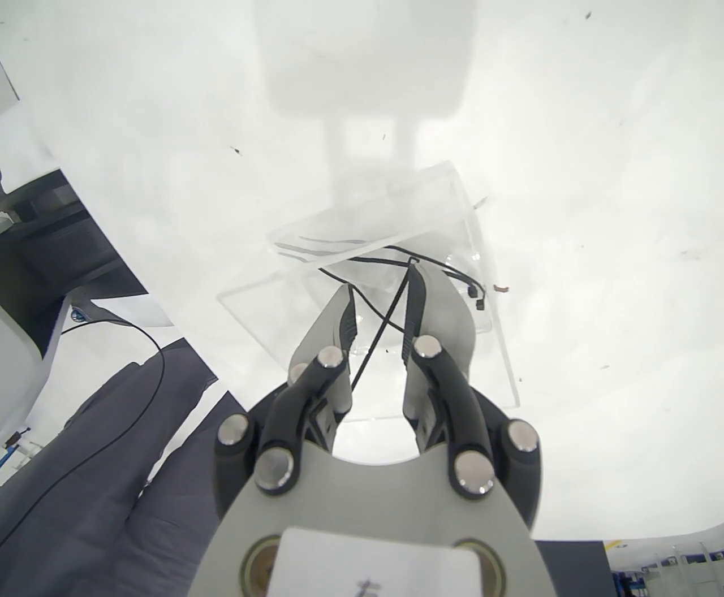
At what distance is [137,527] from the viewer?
0.465 metres

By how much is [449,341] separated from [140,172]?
0.154 m

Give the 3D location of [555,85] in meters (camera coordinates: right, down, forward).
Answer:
(0.058, -0.063, 0.084)

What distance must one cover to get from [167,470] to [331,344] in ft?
2.594

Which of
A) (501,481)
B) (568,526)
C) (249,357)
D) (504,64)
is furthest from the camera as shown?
(568,526)

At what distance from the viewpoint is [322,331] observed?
100 mm

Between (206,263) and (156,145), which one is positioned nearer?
(156,145)

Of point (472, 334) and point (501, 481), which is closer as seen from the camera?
point (501, 481)

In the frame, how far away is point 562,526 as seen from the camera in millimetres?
346

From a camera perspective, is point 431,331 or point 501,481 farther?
point 431,331

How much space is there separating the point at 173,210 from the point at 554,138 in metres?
0.165

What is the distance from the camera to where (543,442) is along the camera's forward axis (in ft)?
0.702

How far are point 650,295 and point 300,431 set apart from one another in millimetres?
163

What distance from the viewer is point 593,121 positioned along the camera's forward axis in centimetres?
8.8

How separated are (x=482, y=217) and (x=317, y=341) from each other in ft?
0.268

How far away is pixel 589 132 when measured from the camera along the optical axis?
90mm

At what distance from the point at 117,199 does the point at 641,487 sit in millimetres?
487

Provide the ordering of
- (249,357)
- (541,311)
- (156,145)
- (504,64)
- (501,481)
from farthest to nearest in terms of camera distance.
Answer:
1. (249,357)
2. (541,311)
3. (156,145)
4. (504,64)
5. (501,481)

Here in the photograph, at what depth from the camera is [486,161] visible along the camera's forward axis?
3.92 inches

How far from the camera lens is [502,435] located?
2.68 inches

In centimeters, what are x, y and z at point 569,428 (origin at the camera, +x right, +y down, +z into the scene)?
(14.5, 10.8, 19.7)

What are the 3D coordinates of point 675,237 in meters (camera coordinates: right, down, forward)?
(0.124, -0.019, 0.107)

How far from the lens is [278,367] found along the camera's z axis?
0.196 meters
